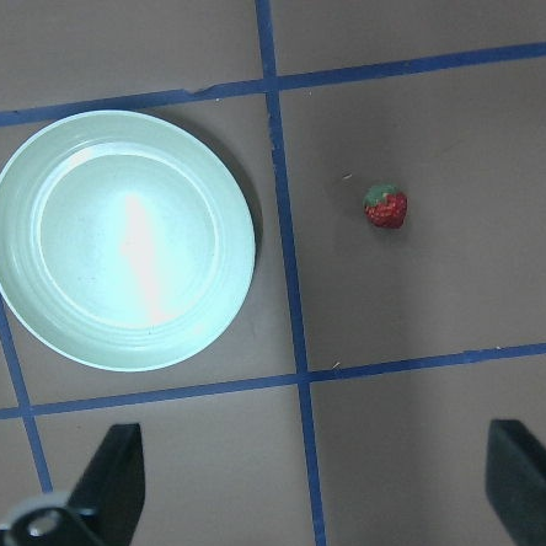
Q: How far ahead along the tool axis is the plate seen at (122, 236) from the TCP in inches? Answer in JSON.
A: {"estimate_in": 11.5}
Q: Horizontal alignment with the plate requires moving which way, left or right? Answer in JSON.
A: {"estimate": "left"}
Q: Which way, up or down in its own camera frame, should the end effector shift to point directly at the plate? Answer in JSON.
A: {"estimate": "up"}
